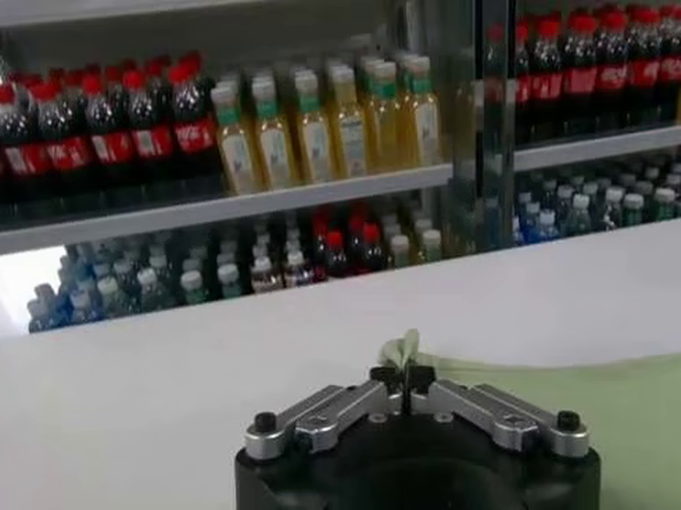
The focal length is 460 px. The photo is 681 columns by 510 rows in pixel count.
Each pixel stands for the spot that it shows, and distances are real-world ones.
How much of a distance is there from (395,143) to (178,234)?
1.829 ft

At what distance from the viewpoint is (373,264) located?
949 mm

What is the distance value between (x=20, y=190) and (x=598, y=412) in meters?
0.946

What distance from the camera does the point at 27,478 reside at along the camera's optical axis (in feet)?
0.803

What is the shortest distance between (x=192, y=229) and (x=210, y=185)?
280 mm

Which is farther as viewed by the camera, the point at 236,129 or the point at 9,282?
the point at 9,282

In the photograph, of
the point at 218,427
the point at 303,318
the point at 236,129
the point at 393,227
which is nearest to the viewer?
the point at 218,427

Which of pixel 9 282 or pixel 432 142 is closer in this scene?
pixel 432 142

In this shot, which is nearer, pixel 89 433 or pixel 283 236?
pixel 89 433

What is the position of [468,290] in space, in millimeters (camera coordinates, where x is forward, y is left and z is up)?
(345, -98, -27)

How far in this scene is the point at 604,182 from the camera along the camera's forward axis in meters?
1.082

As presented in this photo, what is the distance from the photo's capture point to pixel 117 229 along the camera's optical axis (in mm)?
859

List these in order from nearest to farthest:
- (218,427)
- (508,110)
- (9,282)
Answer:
(218,427) < (508,110) < (9,282)

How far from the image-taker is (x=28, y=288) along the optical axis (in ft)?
4.934

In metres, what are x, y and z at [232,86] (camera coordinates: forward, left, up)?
(0.837, 0.192, 0.301)

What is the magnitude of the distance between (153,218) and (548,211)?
31.74 inches

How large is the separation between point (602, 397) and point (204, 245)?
0.940 m

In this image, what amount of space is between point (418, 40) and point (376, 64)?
29.6 centimetres

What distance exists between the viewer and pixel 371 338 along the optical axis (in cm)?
30.9

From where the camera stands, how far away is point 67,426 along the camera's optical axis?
0.902ft

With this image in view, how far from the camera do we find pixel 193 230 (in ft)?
3.675

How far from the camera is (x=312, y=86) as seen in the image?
0.832m

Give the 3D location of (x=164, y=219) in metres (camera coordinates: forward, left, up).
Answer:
(0.858, 0.319, 0.064)
